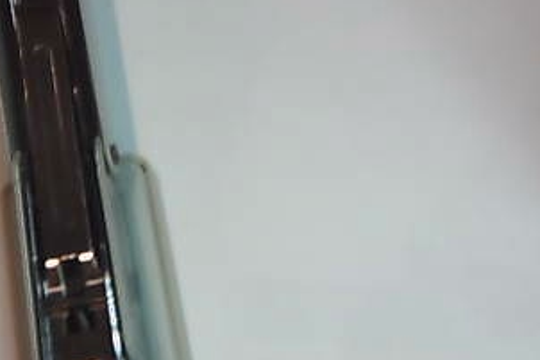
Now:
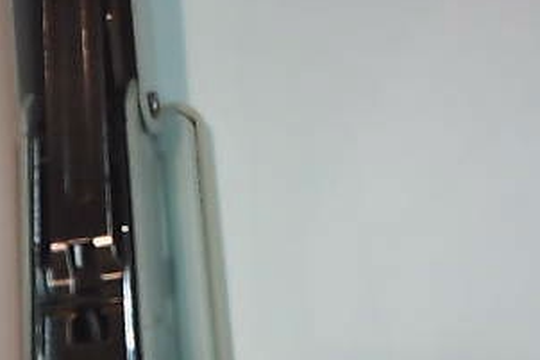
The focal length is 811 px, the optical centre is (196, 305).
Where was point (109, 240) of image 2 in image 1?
[91, 256]
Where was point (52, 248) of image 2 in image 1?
[47, 264]
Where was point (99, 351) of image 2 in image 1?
[89, 340]
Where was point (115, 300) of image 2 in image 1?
[100, 299]
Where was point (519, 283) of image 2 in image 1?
[400, 292]
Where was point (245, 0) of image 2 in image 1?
[191, 77]
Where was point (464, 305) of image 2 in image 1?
[359, 309]
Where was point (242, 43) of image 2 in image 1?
[188, 110]
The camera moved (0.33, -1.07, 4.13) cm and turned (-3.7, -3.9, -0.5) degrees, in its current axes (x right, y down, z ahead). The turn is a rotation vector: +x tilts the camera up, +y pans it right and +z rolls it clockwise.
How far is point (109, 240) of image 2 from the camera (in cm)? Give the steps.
Match in image 1: (91, 256)
Lens distortion: small
Without the rotation = (91, 256) rotated by (3.7, 3.9, 0.5) degrees = (147, 203)
Parallax in x = 147 - 109 = 38 px
Pixels from centre = 147 - 196 = -49 px
Depth = (focal length * move right - pixels from centre * move ahead) / parallax = (811 * 0.33 - (-49) * 4.13) / 38 = (267.63 - (-202.37)) / 38 = 470 / 38 = 12.4 cm
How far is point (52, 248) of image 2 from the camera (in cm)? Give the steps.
Match in image 1: (47, 264)
Lens distortion: small
Without the rotation = (47, 264) rotated by (3.7, 3.9, 0.5) degrees = (103, 211)
Parallax in x = 103 - 52 = 51 px
Pixels from centre = 103 - 196 = -93 px
Depth = (focal length * move right - pixels from centre * move ahead) / parallax = (811 * 0.33 - (-93) * 4.13) / 51 = (267.63 - (-384.09)) / 51 = 651.72 / 51 = 12.8 cm
